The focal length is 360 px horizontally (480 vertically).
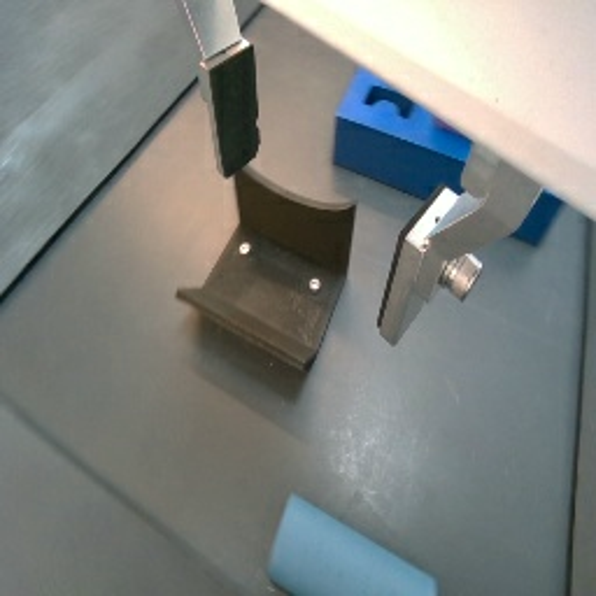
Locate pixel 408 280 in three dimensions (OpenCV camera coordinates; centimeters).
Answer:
(3.8, -0.4, 11.7)

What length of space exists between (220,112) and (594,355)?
33.7 cm

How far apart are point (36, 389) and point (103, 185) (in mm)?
190

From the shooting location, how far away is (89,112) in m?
0.409

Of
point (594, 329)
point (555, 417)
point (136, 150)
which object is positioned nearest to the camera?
point (555, 417)

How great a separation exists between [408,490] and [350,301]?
0.434ft

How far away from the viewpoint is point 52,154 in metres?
0.383

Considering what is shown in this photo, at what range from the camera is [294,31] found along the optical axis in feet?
1.835

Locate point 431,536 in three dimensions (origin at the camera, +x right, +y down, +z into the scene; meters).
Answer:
(0.100, 0.128, 0.257)

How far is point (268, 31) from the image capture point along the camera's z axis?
0.561 meters

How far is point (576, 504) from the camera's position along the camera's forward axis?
25.6 centimetres

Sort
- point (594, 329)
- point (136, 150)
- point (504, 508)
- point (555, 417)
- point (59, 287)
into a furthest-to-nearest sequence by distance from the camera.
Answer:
point (136, 150) > point (59, 287) > point (594, 329) > point (555, 417) > point (504, 508)

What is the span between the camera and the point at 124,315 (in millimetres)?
341

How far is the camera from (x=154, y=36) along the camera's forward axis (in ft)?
1.538

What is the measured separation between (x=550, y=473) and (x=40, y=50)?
0.566 m

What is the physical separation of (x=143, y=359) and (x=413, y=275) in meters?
0.272

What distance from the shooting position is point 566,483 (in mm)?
270

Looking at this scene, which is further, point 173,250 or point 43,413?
point 173,250

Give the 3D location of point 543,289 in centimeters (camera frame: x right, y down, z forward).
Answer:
(24.2, -0.6, 34.5)

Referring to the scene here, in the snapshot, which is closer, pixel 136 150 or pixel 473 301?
pixel 473 301

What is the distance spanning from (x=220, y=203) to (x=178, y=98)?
0.162m

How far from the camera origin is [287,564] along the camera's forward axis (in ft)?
0.746
